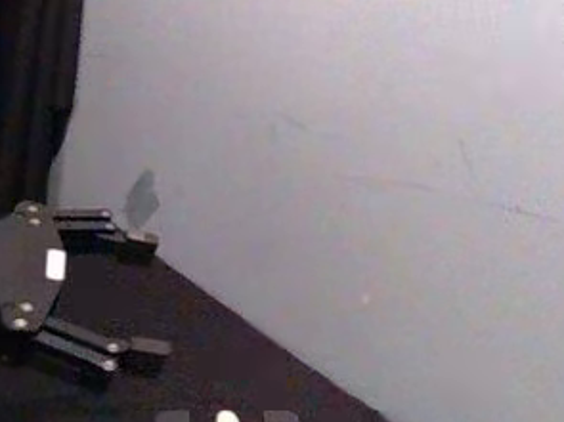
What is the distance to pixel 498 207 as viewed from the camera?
0.50 meters

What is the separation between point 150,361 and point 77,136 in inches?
26.24

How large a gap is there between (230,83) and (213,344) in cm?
24.5

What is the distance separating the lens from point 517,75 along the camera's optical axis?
0.48m

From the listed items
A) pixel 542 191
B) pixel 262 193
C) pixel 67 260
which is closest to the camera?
pixel 542 191

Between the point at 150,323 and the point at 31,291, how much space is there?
1.016 ft

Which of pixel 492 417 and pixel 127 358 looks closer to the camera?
pixel 127 358

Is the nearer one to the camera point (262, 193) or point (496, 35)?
point (496, 35)

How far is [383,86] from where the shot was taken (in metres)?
0.56

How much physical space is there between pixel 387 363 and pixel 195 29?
1.243 ft

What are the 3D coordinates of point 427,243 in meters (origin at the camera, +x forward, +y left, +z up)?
(0.537, -0.099, -0.022)

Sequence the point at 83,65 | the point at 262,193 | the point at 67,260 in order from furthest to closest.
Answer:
the point at 83,65 > the point at 67,260 > the point at 262,193

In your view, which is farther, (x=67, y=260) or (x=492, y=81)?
(x=67, y=260)

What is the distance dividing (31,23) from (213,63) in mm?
310

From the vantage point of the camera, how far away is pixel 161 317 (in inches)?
25.37

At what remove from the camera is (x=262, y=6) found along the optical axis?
664mm

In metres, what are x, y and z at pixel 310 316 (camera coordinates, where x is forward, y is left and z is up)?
(0.625, -0.022, -0.086)

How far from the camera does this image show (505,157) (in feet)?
1.61

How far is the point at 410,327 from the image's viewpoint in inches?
21.65

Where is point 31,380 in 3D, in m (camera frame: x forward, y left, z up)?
(0.494, 0.169, -0.115)

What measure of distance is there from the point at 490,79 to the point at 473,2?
53 millimetres

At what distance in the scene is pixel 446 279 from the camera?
1.725 ft

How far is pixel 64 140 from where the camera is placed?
0.97 meters
